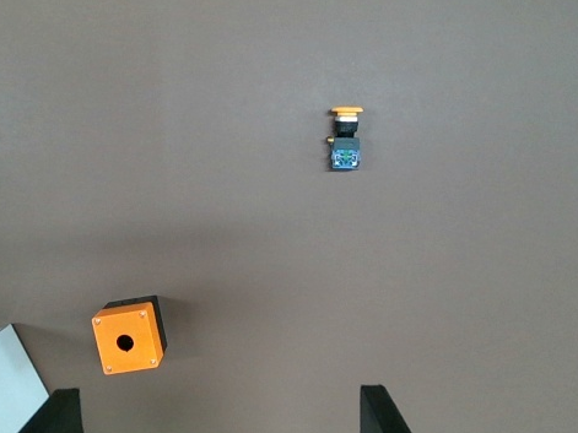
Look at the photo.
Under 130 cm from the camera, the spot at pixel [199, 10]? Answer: Yep.
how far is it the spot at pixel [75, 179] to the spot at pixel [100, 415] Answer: Looks like 33.9 cm.
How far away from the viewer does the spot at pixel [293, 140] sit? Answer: It's about 61.9 cm away.
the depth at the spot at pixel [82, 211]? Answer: The camera is 61.6 cm from the spot at pixel [82, 211].
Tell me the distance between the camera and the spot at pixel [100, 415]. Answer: Close to 65.7 cm.
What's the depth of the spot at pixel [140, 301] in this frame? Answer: Depth: 62.9 cm.
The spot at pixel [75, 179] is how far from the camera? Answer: About 61.0 cm.
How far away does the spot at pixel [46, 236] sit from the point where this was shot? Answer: The spot at pixel [46, 236] sits about 61.7 cm away.
